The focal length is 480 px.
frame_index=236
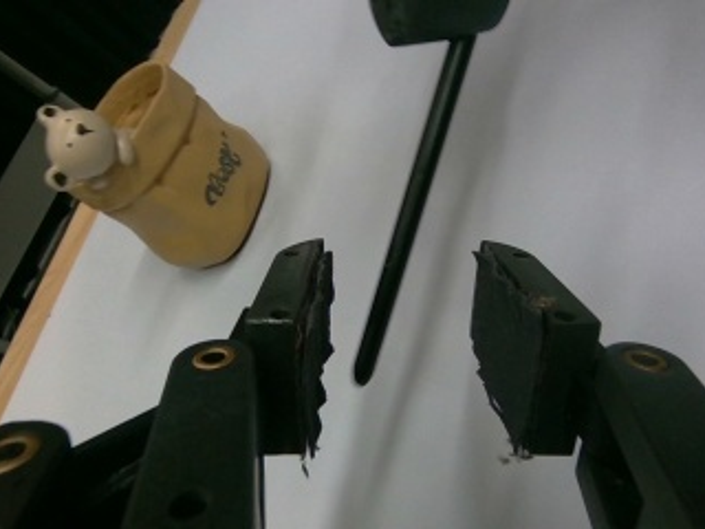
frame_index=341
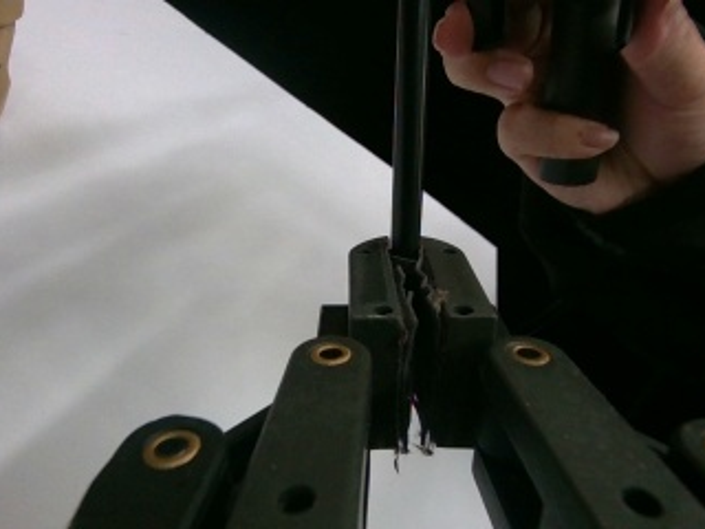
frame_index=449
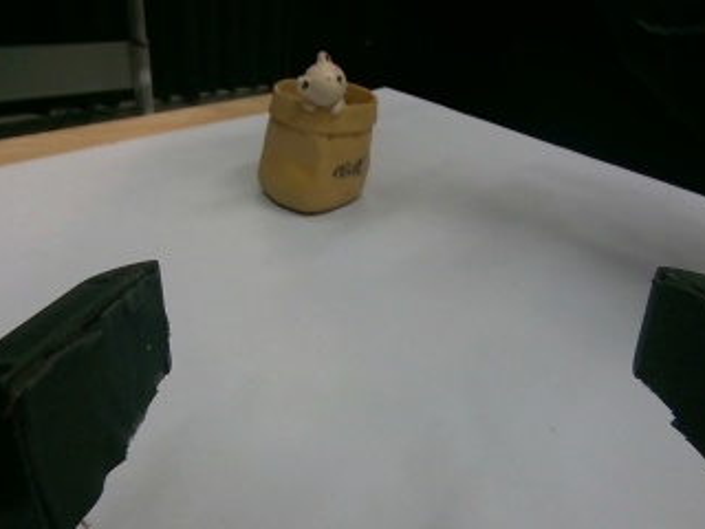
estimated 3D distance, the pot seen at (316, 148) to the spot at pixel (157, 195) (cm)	11.8
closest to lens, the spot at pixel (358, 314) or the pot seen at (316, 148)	spot at pixel (358, 314)
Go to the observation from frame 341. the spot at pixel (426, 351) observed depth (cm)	8.8
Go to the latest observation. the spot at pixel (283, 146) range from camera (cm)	32.8
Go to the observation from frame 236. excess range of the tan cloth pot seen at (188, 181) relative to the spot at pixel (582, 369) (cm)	15.1
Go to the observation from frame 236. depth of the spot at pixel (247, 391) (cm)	6.6
